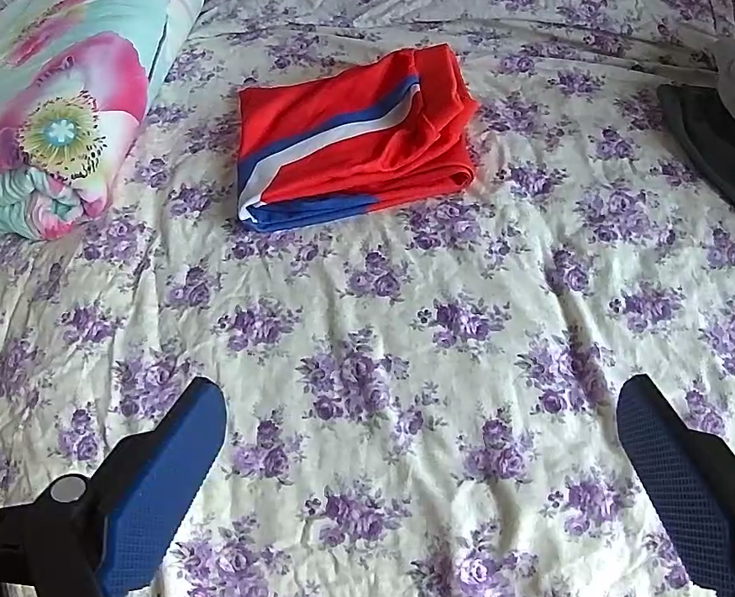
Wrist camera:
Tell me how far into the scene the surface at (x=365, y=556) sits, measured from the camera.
0.300 m.
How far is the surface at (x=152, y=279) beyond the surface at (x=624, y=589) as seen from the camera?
0.174 m.
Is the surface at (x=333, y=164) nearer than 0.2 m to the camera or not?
No.
